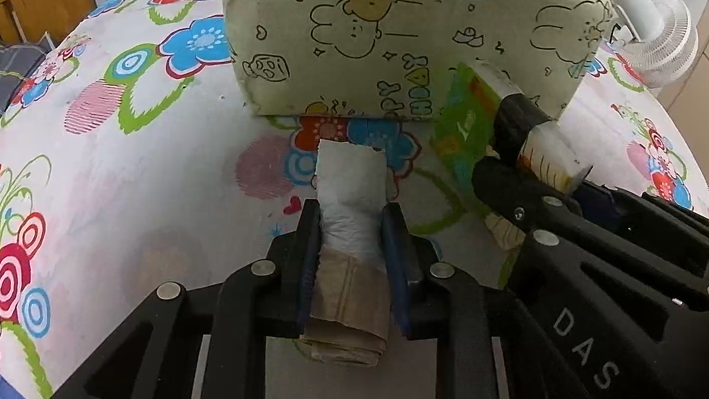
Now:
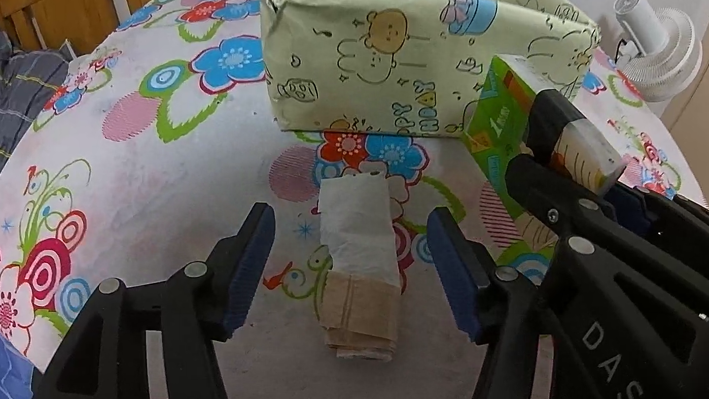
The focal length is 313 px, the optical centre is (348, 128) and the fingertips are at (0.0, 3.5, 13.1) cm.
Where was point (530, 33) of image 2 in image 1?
[538, 0]
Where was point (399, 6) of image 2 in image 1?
out of view
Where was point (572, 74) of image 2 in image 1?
[582, 51]
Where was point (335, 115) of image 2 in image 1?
[311, 97]
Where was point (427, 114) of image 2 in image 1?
[418, 95]
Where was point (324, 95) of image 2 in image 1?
[297, 73]
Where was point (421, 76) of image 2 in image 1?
[411, 49]
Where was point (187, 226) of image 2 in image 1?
[145, 230]
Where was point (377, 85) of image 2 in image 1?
[359, 60]
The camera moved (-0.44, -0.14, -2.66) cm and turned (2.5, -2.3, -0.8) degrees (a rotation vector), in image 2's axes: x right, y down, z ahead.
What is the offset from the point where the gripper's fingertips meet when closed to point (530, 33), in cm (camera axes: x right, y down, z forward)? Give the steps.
Same point in image 1: (538, 0)
Lens distortion: too large to triangulate
Estimated depth: about 13.6 cm
Right of the camera: about 9.4 cm
Down from the camera: about -4.9 cm
From the fingertips = (right, down, depth) - fingertips = (9.4, -4.9, 13.6) - (0.0, 3.5, 13.1) = (9.4, -8.4, 0.5) cm
Between the fingers? no
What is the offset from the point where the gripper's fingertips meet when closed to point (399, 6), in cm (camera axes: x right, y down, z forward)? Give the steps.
Same point in image 1: out of view, so can't triangulate
Estimated depth: about 13.0 cm
Right of the camera: about 2.3 cm
Down from the camera: about -5.4 cm
From the fingertips = (right, down, depth) - fingertips = (2.3, -5.4, 13.0) - (0.0, 3.5, 13.1) = (2.3, -8.9, -0.1) cm
Between the fingers? no
